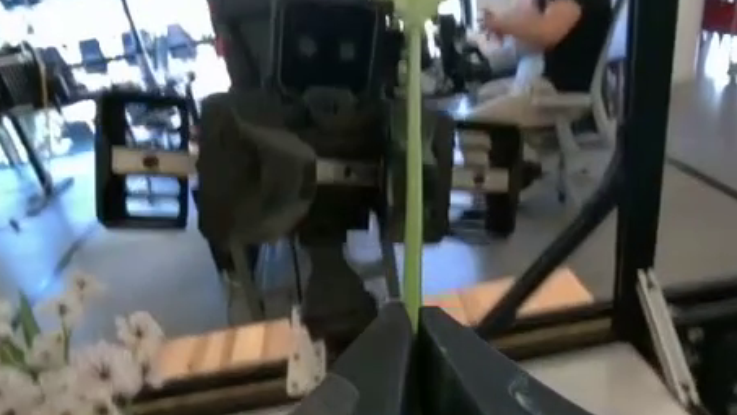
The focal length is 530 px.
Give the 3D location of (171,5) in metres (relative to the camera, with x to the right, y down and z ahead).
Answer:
(-1.431, -1.461, 3.897)

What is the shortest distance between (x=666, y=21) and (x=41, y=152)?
491.8 centimetres

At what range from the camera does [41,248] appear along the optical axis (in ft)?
11.211

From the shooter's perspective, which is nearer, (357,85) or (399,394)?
(399,394)

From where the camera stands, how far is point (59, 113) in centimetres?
419.7

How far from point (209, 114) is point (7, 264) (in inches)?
148.17

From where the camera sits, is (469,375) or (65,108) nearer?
(469,375)

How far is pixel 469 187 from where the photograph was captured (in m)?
0.271

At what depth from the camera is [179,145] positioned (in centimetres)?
24.4

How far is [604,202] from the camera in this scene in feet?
1.938

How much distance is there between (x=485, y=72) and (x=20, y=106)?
133.84 inches

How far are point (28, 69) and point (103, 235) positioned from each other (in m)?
1.272

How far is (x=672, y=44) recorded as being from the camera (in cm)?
53.0

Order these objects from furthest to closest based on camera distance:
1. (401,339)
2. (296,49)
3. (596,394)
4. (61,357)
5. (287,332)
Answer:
1. (287,332)
2. (596,394)
3. (61,357)
4. (296,49)
5. (401,339)

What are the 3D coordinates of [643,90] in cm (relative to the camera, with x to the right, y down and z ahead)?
(27.9, -11.8, 54.2)

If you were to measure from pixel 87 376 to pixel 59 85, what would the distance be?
4.154m

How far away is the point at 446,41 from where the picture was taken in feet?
6.180

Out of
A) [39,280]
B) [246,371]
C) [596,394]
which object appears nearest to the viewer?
[596,394]

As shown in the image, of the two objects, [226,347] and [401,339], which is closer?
[401,339]

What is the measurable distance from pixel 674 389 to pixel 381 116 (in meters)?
0.521

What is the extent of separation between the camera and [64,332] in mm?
361

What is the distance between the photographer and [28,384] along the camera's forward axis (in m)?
0.326

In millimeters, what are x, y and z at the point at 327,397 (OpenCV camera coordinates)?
(-5, 24, 66)
